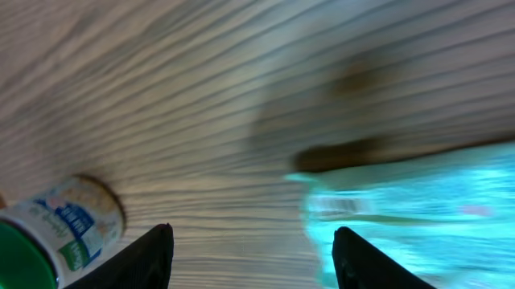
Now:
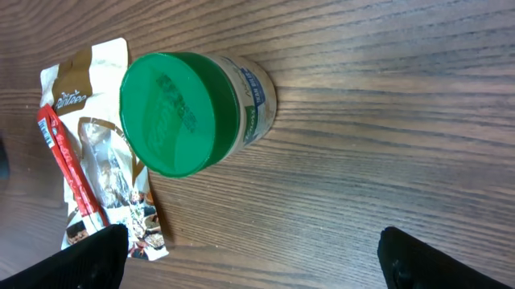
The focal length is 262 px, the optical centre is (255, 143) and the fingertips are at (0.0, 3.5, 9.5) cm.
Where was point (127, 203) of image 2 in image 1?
out of view
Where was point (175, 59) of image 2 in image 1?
out of view
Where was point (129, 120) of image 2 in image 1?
out of view
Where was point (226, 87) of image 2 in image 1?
[23, 250]
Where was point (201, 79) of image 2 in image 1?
out of view
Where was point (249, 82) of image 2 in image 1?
[64, 220]
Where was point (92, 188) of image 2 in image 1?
out of view
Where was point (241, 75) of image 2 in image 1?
[52, 220]
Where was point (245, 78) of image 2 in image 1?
[58, 219]
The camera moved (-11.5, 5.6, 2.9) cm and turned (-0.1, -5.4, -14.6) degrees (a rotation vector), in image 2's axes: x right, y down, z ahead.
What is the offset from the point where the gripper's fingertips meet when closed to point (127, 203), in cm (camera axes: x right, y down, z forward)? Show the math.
Match in image 1: out of view, so can't triangulate
Estimated depth ~ 26.4 cm
Right of the camera = (x - centre x) * depth / focal length = (127 - 255) * 26.4 / 262 = -12.9 cm
Down from the camera = (y - centre y) * depth / focal length = (203 - 143) * 26.4 / 262 = 6.0 cm
Offset = (right, down, depth) - fingertips = (-12.9, 6.0, 26.4) - (0.0, 3.5, 9.5) = (-12.9, 2.5, 16.9) cm
Would the fingertips close on that exact spot? no
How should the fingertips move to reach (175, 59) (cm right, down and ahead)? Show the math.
Match in image 1: out of view, so can't triangulate
Estimated depth ~ 12.2 cm
Right of the camera = (x - centre x) * depth / focal length = (175 - 255) * 12.2 / 262 = -3.7 cm
Down from the camera = (y - centre y) * depth / focal length = (59 - 143) * 12.2 / 262 = -3.9 cm
Offset = (right, down, depth) - fingertips = (-3.7, -3.9, 12.2) - (0.0, 3.5, 9.5) = (-3.7, -7.4, 2.7) cm
Would the fingertips close on that exact spot? no
